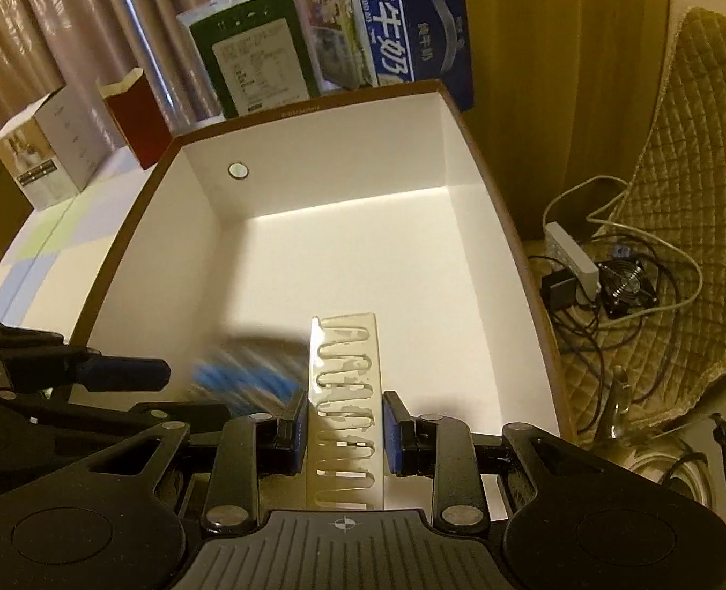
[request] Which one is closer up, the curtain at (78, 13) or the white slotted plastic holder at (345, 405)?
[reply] the white slotted plastic holder
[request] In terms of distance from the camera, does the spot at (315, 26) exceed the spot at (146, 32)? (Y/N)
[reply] N
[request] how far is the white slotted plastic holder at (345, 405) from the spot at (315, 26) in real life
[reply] around 60.5 cm
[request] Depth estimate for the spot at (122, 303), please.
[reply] around 23.1 cm
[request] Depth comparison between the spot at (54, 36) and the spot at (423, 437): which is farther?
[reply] the spot at (54, 36)
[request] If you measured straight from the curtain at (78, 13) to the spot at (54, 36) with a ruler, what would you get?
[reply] around 14.1 cm
